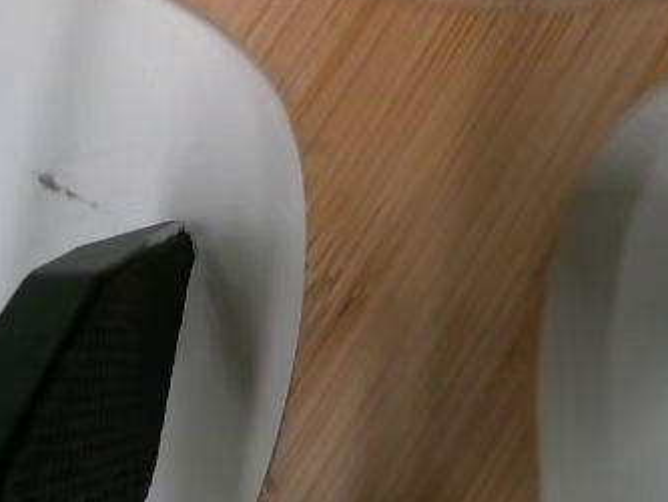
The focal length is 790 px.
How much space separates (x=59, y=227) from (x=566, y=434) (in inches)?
2.89

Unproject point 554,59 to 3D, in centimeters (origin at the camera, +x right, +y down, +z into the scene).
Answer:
(2.9, -2.5, 10.0)

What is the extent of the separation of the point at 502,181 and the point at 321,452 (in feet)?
0.132

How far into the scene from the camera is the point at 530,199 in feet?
0.323

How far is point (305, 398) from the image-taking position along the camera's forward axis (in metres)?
0.099

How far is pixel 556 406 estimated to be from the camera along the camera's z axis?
0.330 ft

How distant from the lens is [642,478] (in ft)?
0.335

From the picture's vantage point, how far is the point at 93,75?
11.4 centimetres

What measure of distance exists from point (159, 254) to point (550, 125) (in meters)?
0.051

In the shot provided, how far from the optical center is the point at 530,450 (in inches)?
3.81

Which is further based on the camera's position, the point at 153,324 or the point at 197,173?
the point at 197,173

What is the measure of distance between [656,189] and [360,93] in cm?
4.2

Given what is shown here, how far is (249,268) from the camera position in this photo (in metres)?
0.109

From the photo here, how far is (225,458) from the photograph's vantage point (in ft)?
0.349

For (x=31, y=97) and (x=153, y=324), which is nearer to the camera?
(x=153, y=324)

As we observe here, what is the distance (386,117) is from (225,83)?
2.6 cm

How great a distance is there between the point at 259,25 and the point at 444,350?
4.8 centimetres

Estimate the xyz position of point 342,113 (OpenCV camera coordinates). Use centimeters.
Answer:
(0.1, -1.8, 10.1)

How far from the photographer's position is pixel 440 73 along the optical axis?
0.329ft

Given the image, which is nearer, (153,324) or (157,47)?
(153,324)

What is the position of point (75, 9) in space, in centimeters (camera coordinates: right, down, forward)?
(-3.8, -3.5, 11.5)
